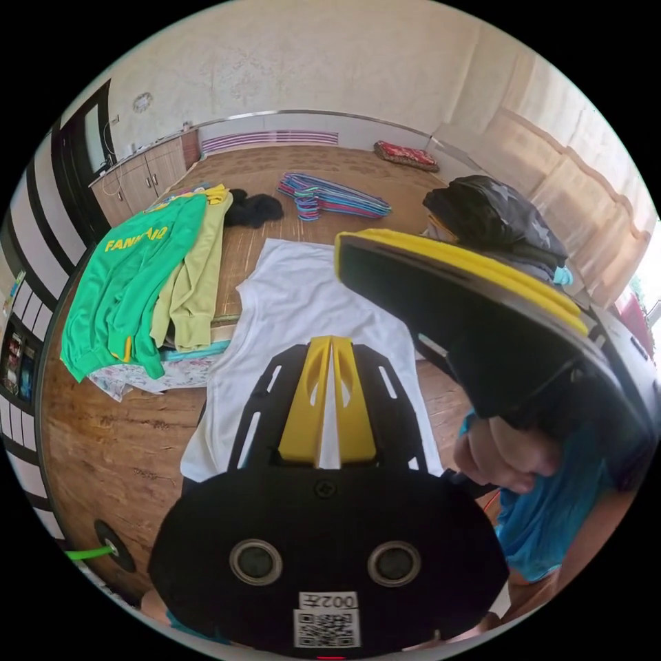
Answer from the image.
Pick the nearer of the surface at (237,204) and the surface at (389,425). The surface at (389,425).
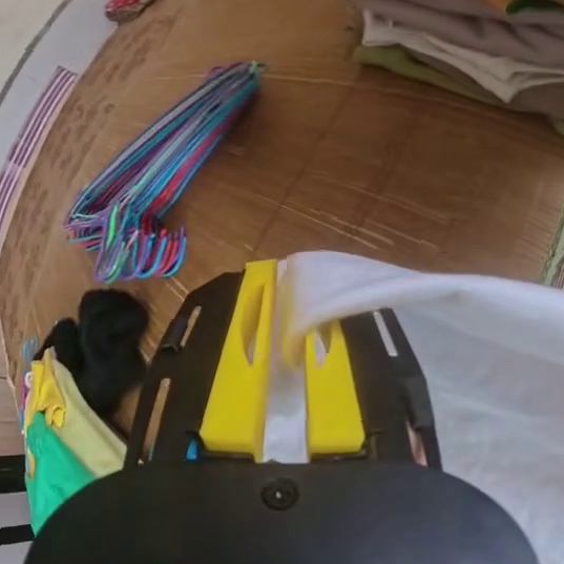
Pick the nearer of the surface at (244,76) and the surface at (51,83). The surface at (244,76).
